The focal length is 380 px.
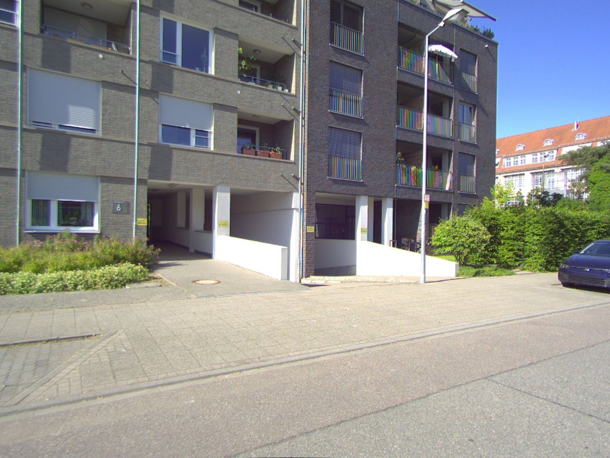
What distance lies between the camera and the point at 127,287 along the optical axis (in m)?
8.37

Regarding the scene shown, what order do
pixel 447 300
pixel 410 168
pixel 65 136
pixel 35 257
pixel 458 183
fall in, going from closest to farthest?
pixel 447 300, pixel 35 257, pixel 65 136, pixel 410 168, pixel 458 183

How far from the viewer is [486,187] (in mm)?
19920

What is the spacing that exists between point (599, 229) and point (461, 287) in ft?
42.4

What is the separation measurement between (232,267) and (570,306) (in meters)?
9.08

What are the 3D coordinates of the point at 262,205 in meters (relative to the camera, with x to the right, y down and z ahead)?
(-2.14, -1.15, 18.84)

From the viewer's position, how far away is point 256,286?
9.17 meters

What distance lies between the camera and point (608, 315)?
24.9 ft

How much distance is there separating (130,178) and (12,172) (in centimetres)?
332

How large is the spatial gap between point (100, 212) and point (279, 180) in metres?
7.06

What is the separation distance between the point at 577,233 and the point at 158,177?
18.2m

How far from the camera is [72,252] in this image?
9924mm

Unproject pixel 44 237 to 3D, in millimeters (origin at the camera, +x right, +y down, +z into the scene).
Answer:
(-7580, 233, 10681)

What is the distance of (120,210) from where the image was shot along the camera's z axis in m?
12.8

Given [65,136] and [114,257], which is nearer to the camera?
[114,257]

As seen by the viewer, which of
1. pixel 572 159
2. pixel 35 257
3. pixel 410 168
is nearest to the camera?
pixel 35 257

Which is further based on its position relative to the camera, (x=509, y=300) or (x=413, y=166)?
(x=413, y=166)

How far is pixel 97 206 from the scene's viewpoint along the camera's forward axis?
40.8 feet

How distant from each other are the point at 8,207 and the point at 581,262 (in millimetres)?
17001

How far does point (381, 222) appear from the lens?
64.0 ft

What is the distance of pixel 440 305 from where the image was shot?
789cm

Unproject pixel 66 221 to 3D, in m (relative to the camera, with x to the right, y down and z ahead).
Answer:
(-7.88, -0.24, 12.13)
